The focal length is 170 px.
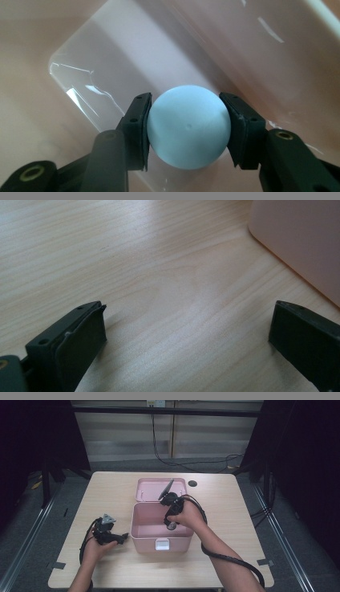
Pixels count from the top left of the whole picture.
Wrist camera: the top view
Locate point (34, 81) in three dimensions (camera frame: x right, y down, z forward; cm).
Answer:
(-15.2, -1.5, 19.4)

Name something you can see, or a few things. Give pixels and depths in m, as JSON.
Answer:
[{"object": "pale blue smooth round ball", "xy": [188, 127], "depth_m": 0.081}]

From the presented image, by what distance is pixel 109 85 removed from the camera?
18.9 cm

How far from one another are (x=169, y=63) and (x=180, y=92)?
0.330 feet

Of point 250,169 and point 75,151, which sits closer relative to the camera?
point 250,169

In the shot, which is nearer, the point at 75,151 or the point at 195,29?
the point at 195,29

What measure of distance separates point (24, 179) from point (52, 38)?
0.17 m

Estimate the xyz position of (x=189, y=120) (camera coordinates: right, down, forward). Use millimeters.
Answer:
(9, 12, 82)

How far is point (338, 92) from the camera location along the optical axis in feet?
0.57

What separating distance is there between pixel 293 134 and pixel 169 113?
0.05m

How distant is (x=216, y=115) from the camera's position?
8.3 cm

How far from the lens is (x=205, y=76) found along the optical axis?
18.1cm

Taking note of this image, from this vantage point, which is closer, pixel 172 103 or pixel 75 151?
pixel 172 103

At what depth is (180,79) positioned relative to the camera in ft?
0.60

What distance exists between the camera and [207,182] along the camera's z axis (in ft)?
0.62

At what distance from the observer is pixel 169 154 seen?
81 mm

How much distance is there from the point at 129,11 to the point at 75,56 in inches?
2.99

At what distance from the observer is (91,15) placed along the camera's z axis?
185 mm
